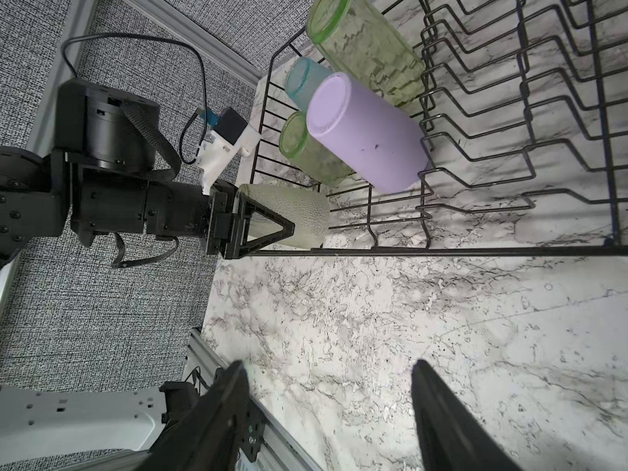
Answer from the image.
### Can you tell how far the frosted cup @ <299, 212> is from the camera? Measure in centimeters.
Looks like 34.8 centimeters.

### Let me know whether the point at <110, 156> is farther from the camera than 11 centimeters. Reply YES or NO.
YES

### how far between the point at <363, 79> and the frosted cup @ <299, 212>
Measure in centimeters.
approx 16.8 centimeters

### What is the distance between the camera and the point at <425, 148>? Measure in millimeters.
It's about 292 millimeters away.

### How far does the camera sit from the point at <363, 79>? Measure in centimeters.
The camera is 30.1 centimeters from the point at <363, 79>.

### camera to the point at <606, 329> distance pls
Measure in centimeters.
About 19.2 centimeters.

